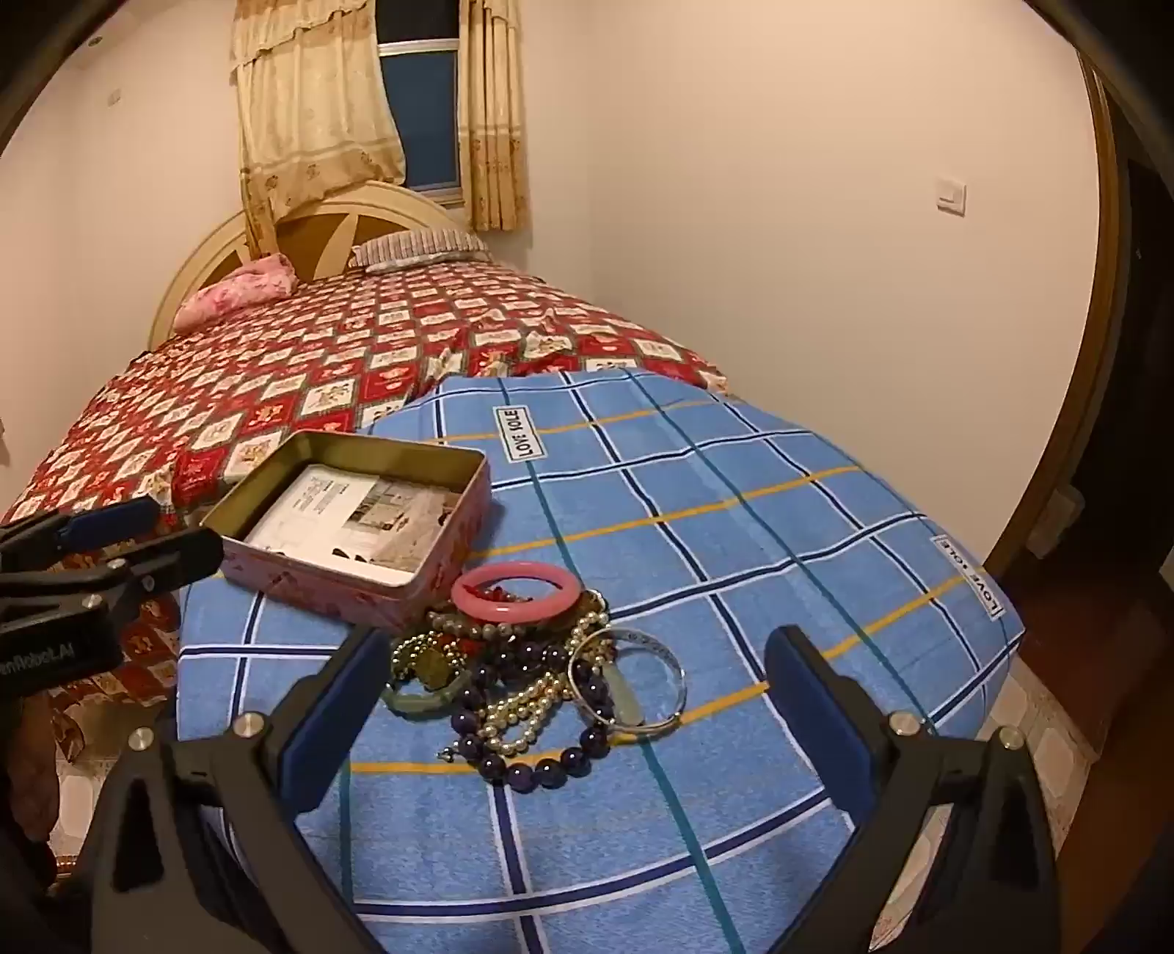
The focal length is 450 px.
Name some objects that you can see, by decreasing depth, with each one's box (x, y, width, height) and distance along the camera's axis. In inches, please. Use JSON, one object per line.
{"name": "striped pillow", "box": [348, 227, 143, 47], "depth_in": 65.9}
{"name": "pink pillow", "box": [172, 253, 126, 82], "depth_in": 56.4}
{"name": "bed", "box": [5, 183, 720, 530], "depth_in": 22.4}
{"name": "bed", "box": [178, 368, 844, 586], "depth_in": 13.2}
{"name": "pink bangle", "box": [451, 561, 131, 64], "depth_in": 10.1}
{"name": "green jade bangle", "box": [382, 669, 91, 47], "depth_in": 8.2}

